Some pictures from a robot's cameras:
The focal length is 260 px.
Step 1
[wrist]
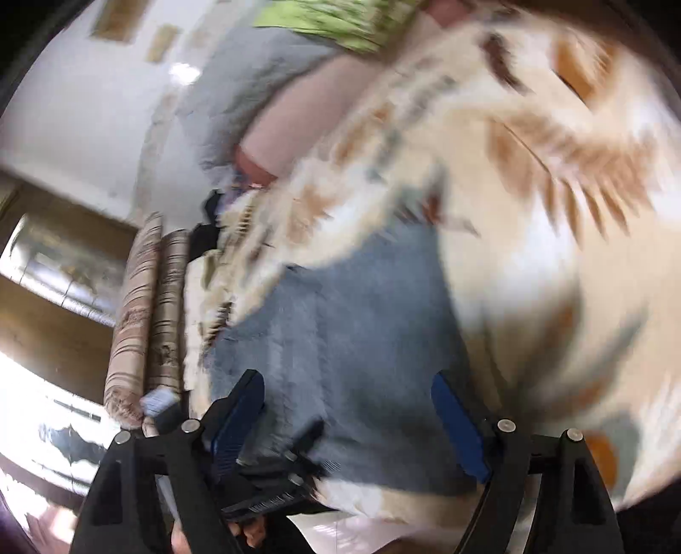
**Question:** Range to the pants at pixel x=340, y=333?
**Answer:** 221 mm.

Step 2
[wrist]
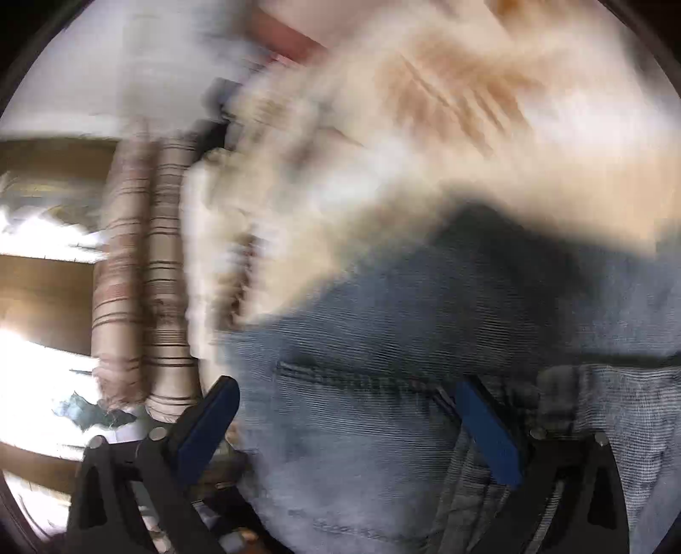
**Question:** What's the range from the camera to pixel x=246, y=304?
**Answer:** 295 mm.

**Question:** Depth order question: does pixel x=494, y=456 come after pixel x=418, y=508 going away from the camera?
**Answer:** No.

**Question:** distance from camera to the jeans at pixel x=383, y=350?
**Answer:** 121 mm.

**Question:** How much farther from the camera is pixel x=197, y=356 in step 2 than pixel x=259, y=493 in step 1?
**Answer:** 292 mm.

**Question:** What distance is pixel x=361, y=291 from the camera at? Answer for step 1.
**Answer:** 221 mm.

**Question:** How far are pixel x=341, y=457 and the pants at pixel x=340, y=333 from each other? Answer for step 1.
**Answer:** 103 mm.

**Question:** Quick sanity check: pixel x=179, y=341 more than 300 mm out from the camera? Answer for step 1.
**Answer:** Yes.

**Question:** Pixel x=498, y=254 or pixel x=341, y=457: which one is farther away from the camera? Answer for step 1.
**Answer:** Pixel x=341, y=457.

